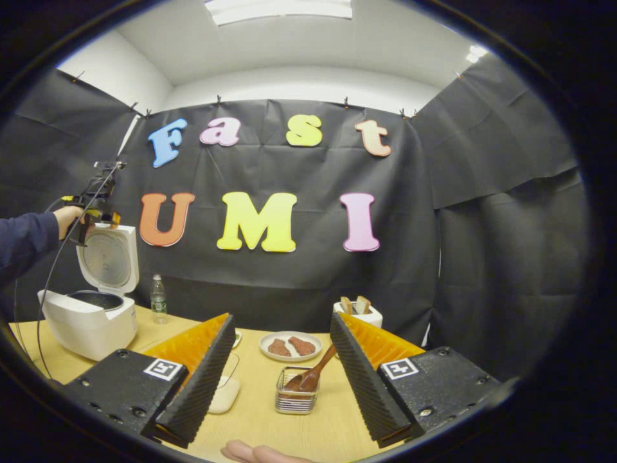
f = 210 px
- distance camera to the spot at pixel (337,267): 87cm.
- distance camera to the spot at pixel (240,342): 57cm.
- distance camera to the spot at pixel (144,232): 75cm.
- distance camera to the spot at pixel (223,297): 80cm.
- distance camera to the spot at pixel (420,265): 90cm.
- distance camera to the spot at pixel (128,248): 42cm.
